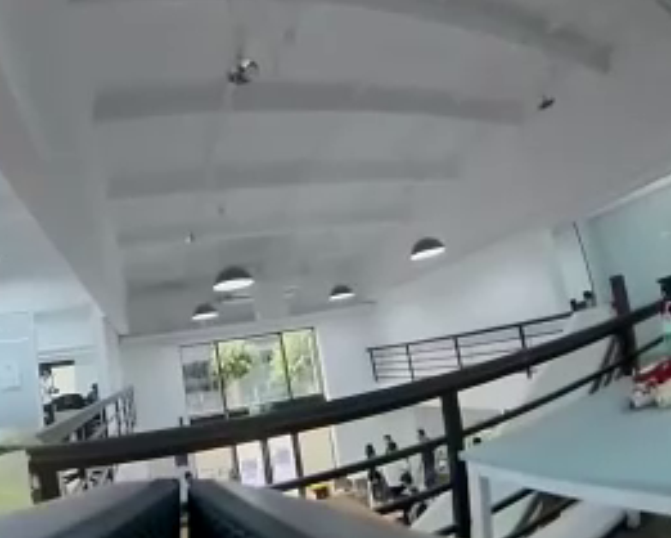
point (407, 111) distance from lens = 472 centimetres
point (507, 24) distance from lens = 349 centimetres
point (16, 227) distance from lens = 428 centimetres
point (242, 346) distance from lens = 695 centimetres
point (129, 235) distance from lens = 531 centimetres
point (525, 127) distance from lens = 564 centimetres
